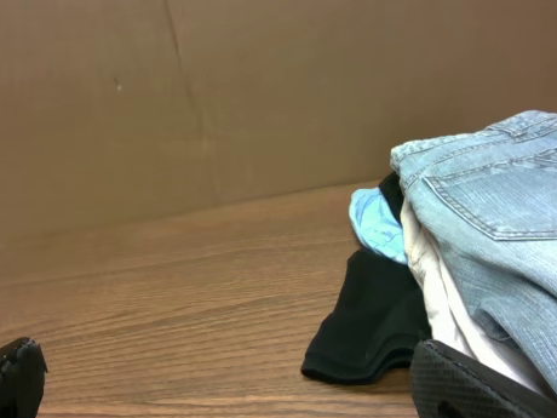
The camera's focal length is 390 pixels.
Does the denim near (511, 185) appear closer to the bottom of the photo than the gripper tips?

no

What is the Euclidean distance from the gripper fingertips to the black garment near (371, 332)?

about 10.2 inches

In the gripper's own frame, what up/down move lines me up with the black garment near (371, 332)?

down 5.8 inches

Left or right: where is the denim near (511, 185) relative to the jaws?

right

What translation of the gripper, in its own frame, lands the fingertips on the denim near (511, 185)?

right 9.5 inches, down 1.7 inches, forward 9.5 inches

